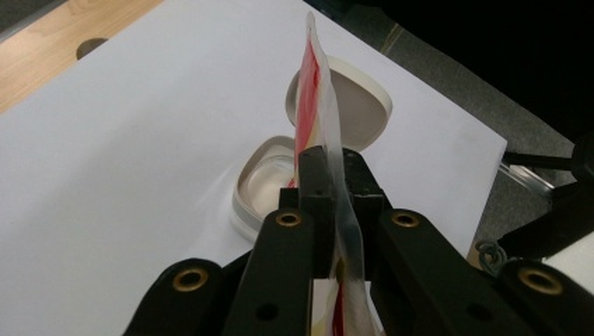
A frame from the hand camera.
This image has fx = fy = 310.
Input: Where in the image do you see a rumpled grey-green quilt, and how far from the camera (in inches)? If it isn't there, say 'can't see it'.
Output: can't see it
